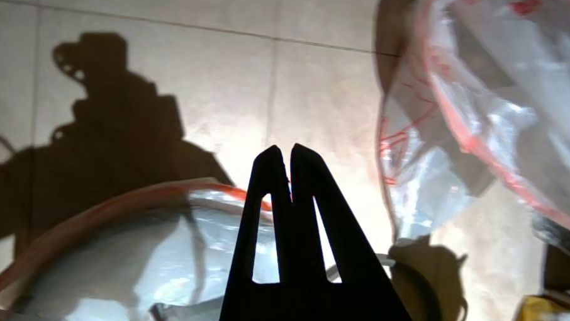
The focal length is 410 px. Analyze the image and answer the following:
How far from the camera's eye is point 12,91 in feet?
1.593

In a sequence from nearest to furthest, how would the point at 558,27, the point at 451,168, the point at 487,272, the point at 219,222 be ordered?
1. the point at 219,222
2. the point at 558,27
3. the point at 451,168
4. the point at 487,272

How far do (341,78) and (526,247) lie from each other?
17.42 inches

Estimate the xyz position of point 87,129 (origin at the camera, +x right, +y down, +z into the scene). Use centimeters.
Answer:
(-25.8, -4.0, 51.4)

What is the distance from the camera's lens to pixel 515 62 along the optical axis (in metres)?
0.500

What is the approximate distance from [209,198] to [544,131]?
1.219 feet

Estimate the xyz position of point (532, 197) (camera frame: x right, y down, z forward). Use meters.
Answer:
(0.274, 0.042, 0.479)

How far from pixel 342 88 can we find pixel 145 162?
0.305 metres

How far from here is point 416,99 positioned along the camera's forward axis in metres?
0.589

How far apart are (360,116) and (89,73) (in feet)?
1.271

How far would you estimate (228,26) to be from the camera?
22.46 inches

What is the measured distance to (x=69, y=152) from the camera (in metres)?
0.507

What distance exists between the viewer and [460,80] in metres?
0.521

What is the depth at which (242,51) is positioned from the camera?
0.576m

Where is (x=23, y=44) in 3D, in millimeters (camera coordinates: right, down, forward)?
(-329, -146, 489)

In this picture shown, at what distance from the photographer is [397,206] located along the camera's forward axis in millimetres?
628

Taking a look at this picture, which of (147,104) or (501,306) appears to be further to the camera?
(501,306)

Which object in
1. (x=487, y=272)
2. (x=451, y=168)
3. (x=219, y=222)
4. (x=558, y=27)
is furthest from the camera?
(x=487, y=272)

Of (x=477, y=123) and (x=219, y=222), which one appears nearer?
(x=219, y=222)

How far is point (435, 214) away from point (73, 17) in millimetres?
568

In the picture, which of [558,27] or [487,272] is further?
[487,272]

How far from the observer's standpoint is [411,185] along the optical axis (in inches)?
24.26

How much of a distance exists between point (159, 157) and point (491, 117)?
1.366 feet
